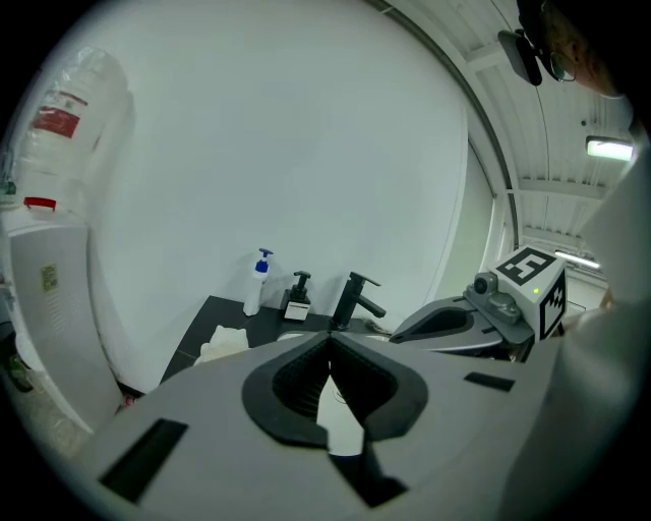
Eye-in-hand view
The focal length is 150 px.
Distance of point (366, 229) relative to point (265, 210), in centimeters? They're about 33.0 cm apart.
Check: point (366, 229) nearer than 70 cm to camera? yes
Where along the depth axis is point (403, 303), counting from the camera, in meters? It's about 0.684 m away.
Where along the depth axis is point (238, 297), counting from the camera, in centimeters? 40.1 cm or so.
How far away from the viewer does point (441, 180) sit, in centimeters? 64.0 cm or so.
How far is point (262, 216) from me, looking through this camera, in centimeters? Around 38.8 cm.
